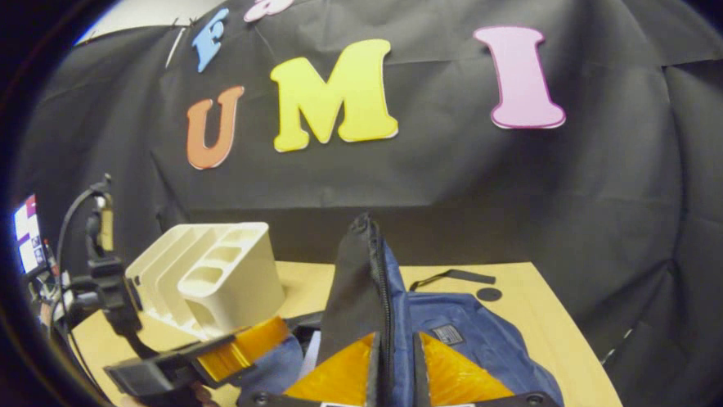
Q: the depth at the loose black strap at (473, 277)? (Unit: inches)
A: 21.9 in
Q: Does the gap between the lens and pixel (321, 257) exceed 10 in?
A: Yep
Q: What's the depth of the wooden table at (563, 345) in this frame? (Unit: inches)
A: 10.5 in
